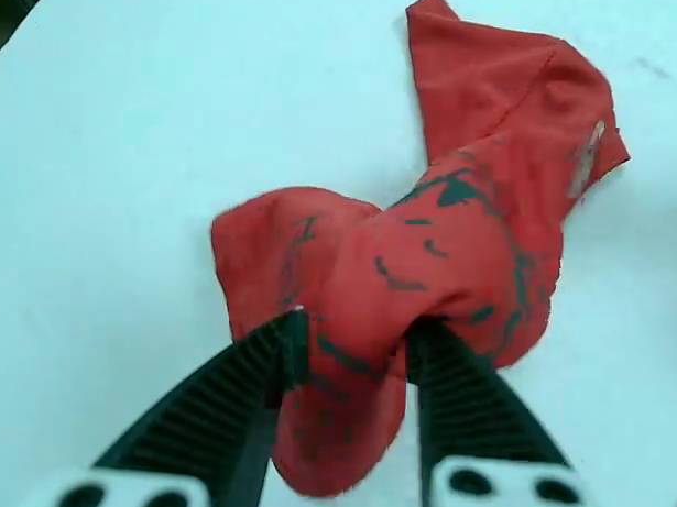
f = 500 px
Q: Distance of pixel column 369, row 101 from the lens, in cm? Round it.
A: Close to 30 centimeters.
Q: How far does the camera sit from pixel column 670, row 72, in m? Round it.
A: Around 0.26 meters.
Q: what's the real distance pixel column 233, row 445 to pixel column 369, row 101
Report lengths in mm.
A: Straight line: 254 millimeters.
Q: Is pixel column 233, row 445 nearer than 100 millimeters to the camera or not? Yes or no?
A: yes
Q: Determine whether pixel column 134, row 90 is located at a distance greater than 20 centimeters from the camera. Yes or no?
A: yes
